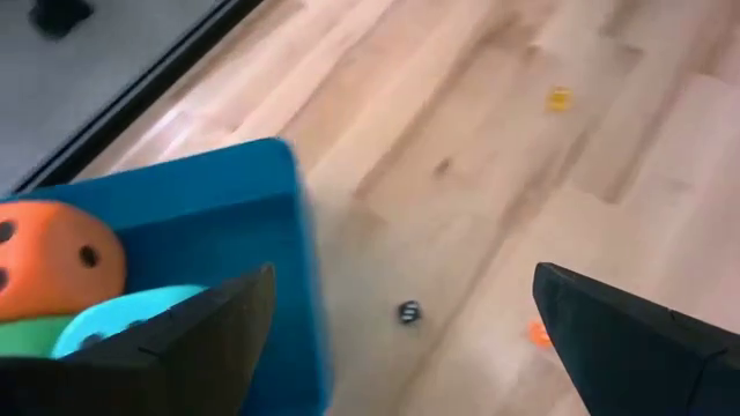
The straight-line distance between the gripper tips and the orange-red die at <63, 261> is 26 cm.
Measured sideways from the fingers, the position of the blue tray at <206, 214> is 15 cm left.
From the viewpoint of this photo, the blue tray is 32 cm away.
